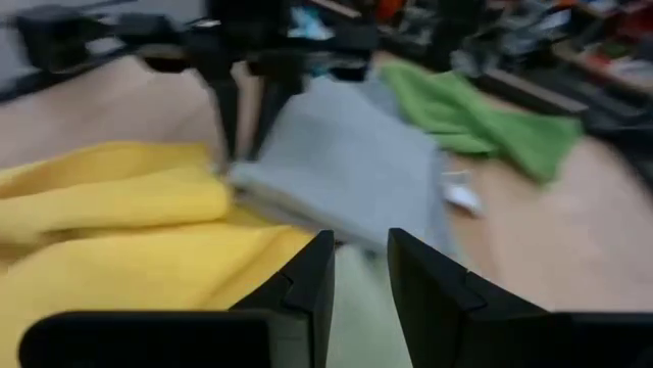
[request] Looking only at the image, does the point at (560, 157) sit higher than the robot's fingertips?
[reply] Yes.
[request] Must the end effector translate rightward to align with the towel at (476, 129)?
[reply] yes
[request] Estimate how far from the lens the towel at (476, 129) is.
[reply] Depth: 0.429 meters.
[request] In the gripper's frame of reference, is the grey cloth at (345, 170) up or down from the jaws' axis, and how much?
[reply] You'd move 0.025 meters down.
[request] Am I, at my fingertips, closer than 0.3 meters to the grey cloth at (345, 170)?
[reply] yes
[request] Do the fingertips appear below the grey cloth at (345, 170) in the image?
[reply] Yes.
